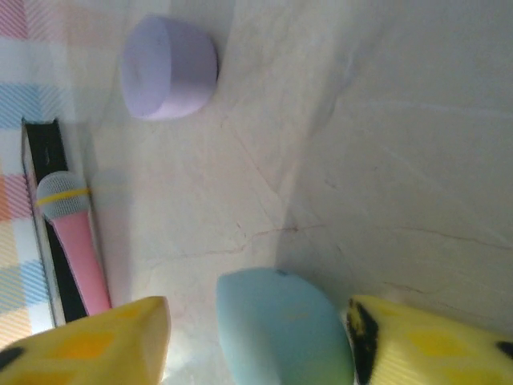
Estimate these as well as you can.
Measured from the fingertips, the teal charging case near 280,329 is 1.0 cm away.
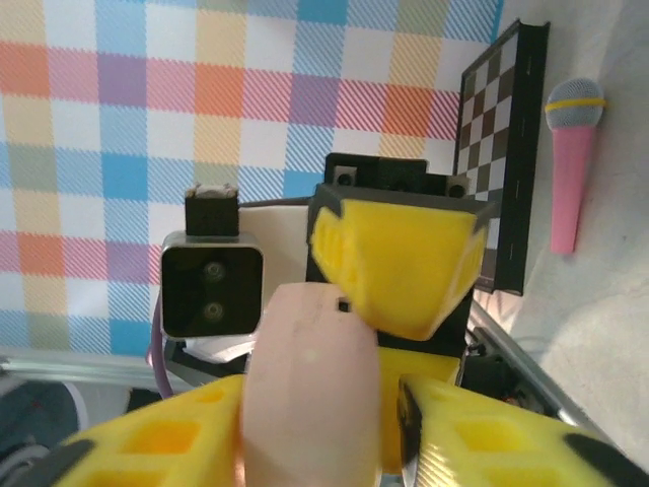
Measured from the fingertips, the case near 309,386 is 1.8 cm away.
